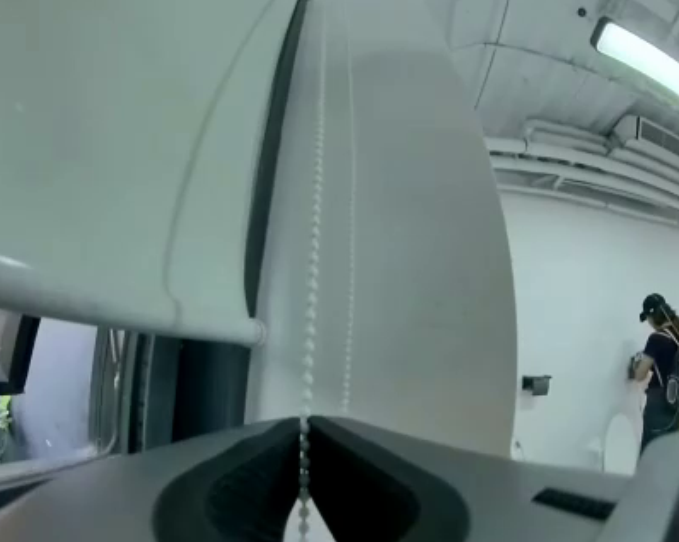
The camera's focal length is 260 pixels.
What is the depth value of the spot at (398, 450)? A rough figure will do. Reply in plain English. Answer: Around 69 mm.
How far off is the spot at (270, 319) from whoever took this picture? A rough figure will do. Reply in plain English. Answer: Somewhere near 220 mm.
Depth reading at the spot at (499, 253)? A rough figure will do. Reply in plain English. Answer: Its depth is about 219 mm.
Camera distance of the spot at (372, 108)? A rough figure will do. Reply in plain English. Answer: It's about 288 mm away.
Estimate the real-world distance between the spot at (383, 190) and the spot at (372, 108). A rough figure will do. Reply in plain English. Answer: I'd say 123 mm.
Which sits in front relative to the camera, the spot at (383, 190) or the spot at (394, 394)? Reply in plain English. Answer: Going with the spot at (394, 394).
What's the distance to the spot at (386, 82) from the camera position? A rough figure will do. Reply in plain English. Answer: That's 302 mm.
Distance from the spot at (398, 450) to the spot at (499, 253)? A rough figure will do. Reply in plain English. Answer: The distance is about 207 mm.
